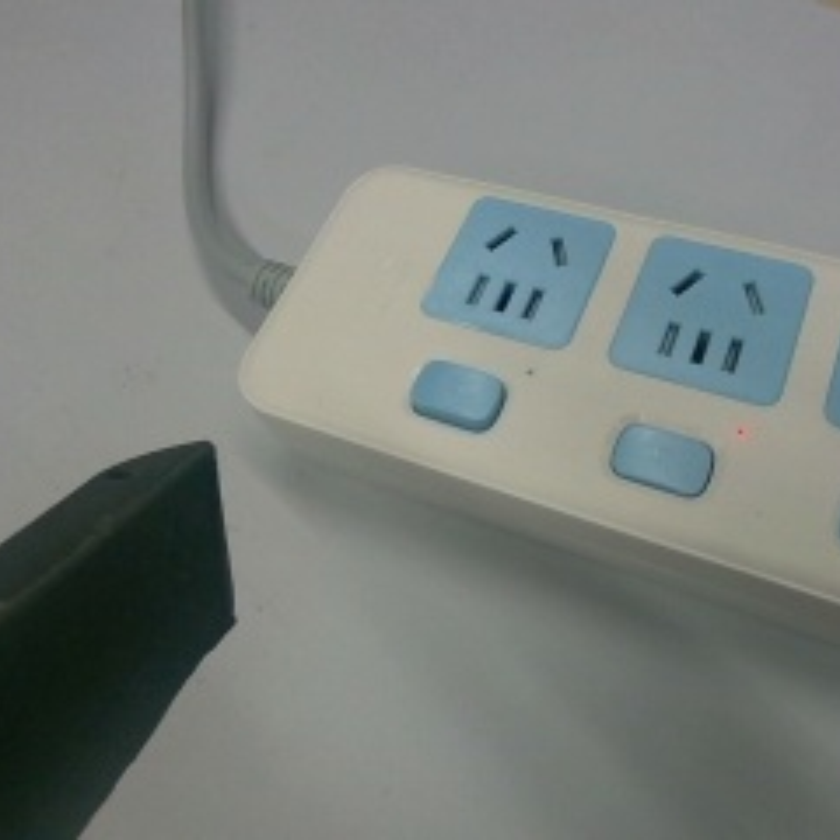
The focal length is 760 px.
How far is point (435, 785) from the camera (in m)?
0.147
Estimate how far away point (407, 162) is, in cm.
22.5
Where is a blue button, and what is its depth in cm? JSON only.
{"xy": [659, 460], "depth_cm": 14.0}
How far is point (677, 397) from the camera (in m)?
0.146
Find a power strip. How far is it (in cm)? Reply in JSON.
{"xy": [712, 404], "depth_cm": 14.4}
